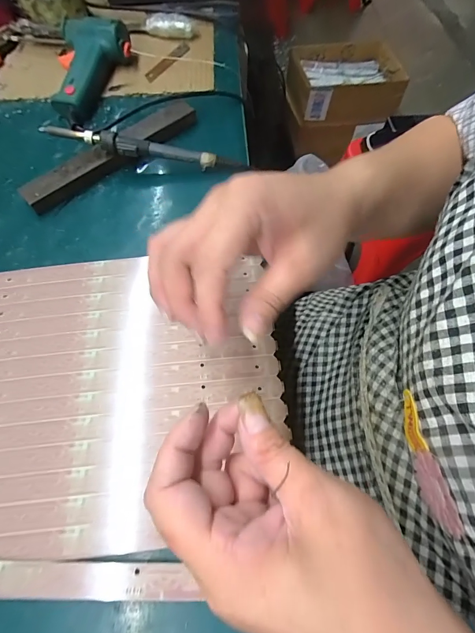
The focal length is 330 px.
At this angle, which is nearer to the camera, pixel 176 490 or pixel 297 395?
pixel 176 490

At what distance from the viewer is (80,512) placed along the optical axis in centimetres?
21.9

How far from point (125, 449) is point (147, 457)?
0.017 metres

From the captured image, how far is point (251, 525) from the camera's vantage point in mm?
131

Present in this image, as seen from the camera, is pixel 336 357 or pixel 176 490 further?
pixel 336 357

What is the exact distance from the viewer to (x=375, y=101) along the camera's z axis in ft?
3.756

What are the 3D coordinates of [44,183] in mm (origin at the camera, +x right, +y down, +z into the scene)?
(-202, -139, 348)

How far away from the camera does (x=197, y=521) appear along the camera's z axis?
127 mm

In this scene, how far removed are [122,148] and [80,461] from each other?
0.975 feet

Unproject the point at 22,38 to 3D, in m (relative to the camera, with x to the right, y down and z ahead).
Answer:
(-0.300, -0.388, 0.466)

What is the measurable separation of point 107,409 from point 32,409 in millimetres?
58

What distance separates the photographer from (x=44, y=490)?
22.5cm

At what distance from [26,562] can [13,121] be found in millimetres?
472

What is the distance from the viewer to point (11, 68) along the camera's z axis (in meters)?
0.460

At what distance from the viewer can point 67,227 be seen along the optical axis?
338 millimetres

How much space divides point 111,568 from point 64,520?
4.4cm

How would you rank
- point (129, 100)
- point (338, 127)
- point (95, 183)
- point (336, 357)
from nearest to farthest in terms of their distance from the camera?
point (336, 357) < point (95, 183) < point (129, 100) < point (338, 127)

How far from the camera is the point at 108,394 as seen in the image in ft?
0.825

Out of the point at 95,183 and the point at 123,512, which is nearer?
the point at 123,512

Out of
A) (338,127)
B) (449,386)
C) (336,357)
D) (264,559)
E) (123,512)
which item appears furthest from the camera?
(338,127)

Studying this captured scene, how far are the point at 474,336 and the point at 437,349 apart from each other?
0.062 ft

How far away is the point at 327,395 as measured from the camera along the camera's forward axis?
30.6 cm

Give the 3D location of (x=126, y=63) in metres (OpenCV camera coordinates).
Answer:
(-0.147, -0.334, 0.440)
